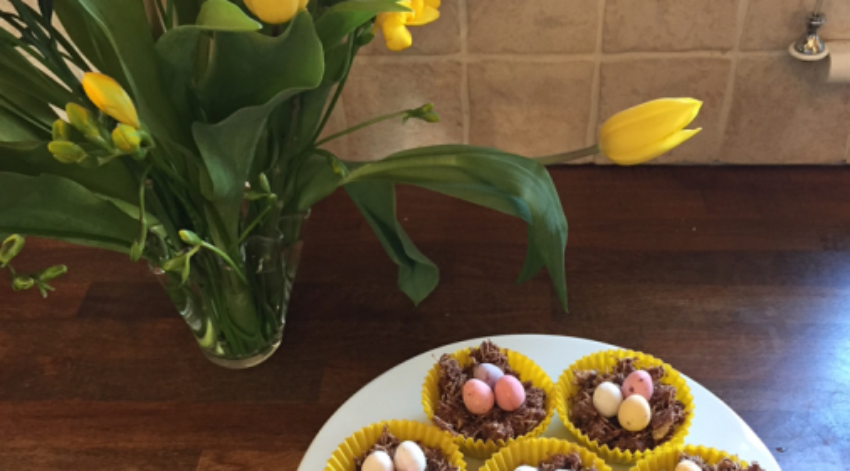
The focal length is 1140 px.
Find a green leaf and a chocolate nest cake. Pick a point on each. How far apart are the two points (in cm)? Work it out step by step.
Green leaf: pixel (489, 192), depth ≈ 62.0 cm
Chocolate nest cake: pixel (612, 426), depth ≈ 61.8 cm
Difference across the image ≈ 14.3 cm
Depth difference = 62.0 − 61.8 = 0.2 cm
Distance = √(difference across the image² + depth difference²) = √(14.3² + 0.2²) = 14.3 cm
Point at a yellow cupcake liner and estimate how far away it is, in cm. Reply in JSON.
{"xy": [607, 365], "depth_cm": 65.3}
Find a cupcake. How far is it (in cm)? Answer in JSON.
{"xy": [624, 404], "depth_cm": 61.3}
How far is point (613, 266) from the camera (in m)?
0.753
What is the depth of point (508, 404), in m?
0.620
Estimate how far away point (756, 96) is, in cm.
79.5
